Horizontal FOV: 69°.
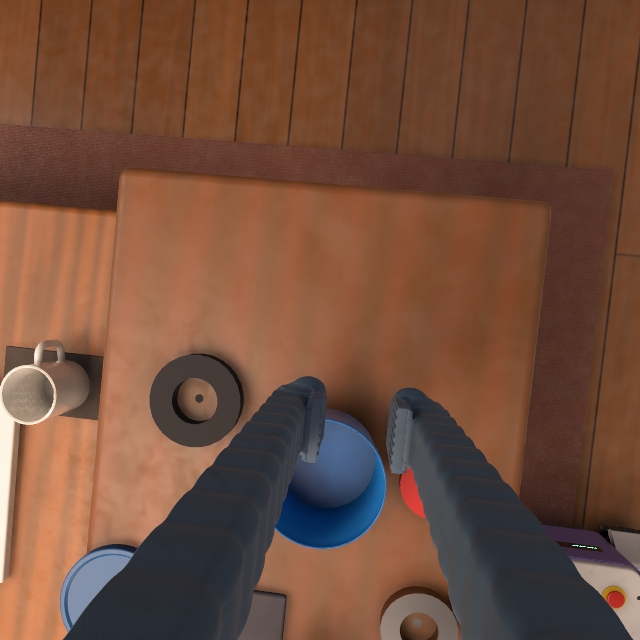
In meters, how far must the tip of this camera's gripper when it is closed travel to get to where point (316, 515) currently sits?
0.16

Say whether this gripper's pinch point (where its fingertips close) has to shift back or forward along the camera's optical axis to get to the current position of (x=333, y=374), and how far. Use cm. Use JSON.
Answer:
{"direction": "forward", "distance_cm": 12.6}

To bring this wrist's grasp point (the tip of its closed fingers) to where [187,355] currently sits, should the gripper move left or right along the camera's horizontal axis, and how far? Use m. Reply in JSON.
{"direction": "left", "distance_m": 0.142}

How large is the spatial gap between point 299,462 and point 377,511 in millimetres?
90

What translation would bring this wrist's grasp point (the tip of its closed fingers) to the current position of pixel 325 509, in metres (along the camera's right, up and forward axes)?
(-0.018, -0.107, 0.124)

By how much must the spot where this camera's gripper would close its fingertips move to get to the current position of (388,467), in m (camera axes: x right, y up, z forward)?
(0.039, -0.069, 0.124)

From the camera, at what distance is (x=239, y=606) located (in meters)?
0.10

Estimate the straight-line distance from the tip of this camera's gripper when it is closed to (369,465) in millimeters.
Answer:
142

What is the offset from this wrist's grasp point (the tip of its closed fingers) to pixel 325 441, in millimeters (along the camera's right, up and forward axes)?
(-18, -45, 126)

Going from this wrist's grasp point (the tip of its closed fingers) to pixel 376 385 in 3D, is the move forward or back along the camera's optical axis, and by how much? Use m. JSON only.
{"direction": "forward", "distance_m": 0.123}

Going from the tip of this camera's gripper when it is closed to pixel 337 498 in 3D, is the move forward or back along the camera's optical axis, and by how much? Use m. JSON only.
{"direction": "forward", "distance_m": 0.126}

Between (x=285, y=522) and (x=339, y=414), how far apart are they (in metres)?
0.10

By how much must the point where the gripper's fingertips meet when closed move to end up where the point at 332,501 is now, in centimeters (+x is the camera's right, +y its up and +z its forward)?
(-1.2, -10.0, 12.6)

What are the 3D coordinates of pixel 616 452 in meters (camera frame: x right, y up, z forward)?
(0.738, -0.330, 1.156)

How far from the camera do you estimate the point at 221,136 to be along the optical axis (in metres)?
1.21

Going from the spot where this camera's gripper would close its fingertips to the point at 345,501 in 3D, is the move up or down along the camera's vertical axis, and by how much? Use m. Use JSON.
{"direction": "down", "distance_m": 0.100}

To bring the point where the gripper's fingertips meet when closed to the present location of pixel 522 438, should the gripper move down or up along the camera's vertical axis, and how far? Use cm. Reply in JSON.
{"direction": "down", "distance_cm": 4.0}

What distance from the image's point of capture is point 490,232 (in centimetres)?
40.8

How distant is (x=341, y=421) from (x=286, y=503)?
102mm

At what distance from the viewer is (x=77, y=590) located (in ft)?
1.43
